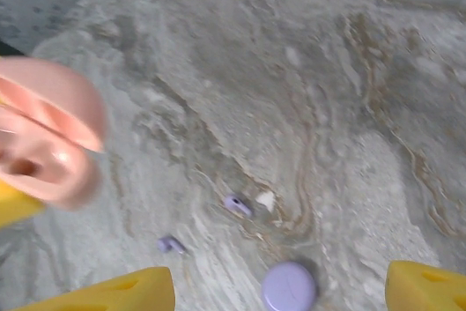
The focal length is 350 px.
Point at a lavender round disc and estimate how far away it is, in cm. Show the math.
Location: (288, 285)
Endpoints: (262, 291), (315, 291)
Size in the image = 315 − 262 = 53 px
Actual size ≈ 4.7 cm
Depth = focal length × actual size / size in the image = 350 × 4.7 / 53 = 31.0 cm
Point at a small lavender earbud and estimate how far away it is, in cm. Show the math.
Location: (233, 203)
Endpoints: (226, 196), (245, 215)
Size in the image = √((245 − 226)² + (215 − 196)²) = 27 px
Actual size ≈ 2.8 cm
Depth = focal length × actual size / size in the image = 350 × 2.8 / 27 = 36.3 cm
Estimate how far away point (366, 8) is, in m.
0.41
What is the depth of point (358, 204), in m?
0.33
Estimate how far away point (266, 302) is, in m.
0.30
